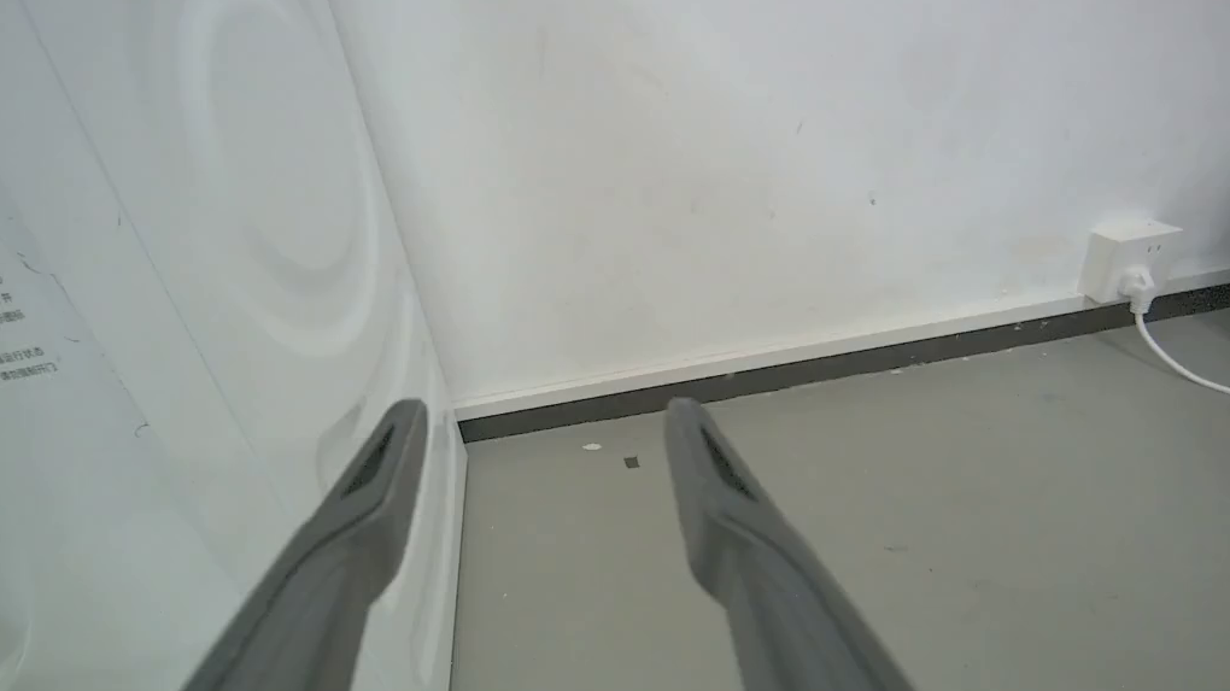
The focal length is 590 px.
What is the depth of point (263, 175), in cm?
35.9
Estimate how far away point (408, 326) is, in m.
0.652
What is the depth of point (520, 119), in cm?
64.9
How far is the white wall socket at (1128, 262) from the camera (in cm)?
73.8
